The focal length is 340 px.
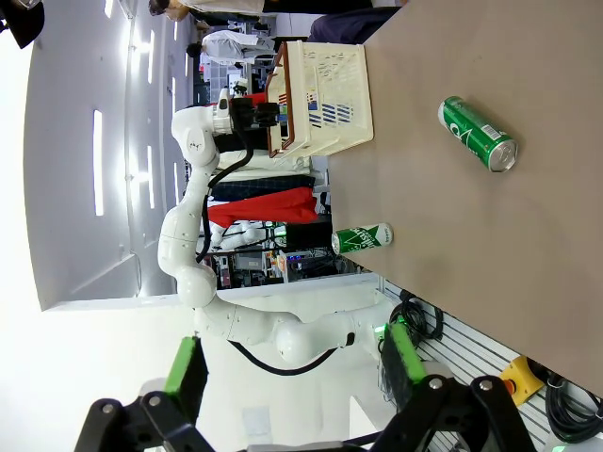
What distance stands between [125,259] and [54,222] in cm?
184.0

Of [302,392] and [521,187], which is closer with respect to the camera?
[521,187]

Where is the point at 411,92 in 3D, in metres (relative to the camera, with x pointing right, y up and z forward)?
(0.211, 0.271, 0.595)

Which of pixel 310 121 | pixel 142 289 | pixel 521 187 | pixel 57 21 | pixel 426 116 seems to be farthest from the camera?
pixel 142 289

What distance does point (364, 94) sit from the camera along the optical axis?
769 millimetres

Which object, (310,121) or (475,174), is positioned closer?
(475,174)

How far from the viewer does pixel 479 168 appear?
1.478 feet

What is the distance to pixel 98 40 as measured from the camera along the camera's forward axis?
2.669m

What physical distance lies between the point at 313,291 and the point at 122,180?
10.170 ft

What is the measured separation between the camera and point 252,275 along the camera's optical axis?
4.493m

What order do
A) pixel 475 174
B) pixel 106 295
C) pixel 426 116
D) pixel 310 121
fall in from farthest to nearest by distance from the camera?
pixel 106 295, pixel 310 121, pixel 426 116, pixel 475 174

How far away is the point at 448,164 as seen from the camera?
0.524m

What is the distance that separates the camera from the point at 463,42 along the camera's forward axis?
422mm

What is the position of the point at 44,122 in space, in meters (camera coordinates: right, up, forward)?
(-1.875, 0.802, 1.872)

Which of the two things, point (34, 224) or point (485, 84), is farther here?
point (34, 224)

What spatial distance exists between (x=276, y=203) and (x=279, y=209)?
0.041 metres

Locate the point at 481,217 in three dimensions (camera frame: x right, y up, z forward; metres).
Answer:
(0.268, 0.022, 0.458)

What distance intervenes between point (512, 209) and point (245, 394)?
2005 millimetres

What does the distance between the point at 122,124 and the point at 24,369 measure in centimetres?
318.0

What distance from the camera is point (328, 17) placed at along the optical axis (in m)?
1.363

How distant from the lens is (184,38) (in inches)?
239.62

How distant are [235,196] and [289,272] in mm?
1829

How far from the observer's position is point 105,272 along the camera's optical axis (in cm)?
314.7
